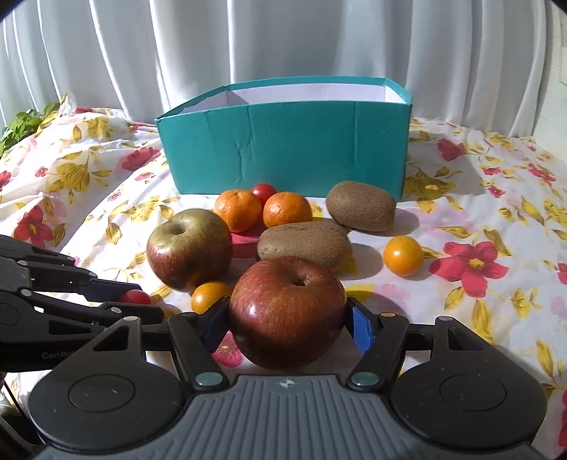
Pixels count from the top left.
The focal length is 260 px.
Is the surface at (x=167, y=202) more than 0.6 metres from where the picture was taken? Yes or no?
No
